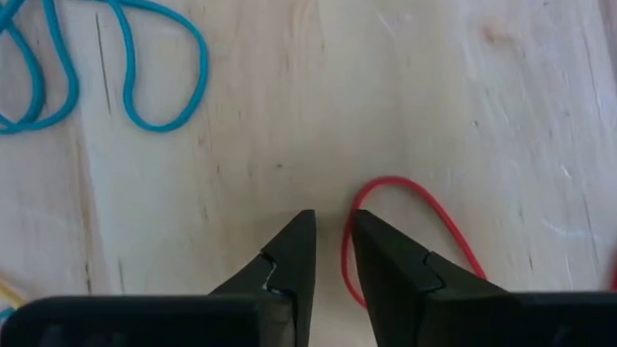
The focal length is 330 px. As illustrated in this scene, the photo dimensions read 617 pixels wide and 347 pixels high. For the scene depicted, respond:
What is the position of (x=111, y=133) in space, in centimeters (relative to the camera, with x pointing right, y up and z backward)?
(-6.8, 1.4, -11.4)

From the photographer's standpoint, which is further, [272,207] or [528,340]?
[272,207]

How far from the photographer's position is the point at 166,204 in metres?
0.113

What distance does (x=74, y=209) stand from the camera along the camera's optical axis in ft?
0.379

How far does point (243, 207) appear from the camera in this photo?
0.364 feet

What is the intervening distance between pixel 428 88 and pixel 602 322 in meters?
0.082

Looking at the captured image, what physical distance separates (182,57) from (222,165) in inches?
1.52

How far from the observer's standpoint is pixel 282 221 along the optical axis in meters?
0.110

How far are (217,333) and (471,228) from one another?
0.306 ft

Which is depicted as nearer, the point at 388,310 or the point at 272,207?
the point at 388,310

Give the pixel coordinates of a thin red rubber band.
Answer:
[436, 206]

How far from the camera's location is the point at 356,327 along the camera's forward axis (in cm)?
10.9

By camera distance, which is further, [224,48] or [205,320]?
[224,48]

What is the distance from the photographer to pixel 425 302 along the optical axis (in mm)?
61

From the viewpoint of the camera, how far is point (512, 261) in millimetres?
104

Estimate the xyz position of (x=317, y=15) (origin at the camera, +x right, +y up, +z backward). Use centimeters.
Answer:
(0.3, 5.1, -10.8)

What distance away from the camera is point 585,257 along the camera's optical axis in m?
0.103

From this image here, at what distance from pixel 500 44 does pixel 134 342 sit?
12.0 centimetres
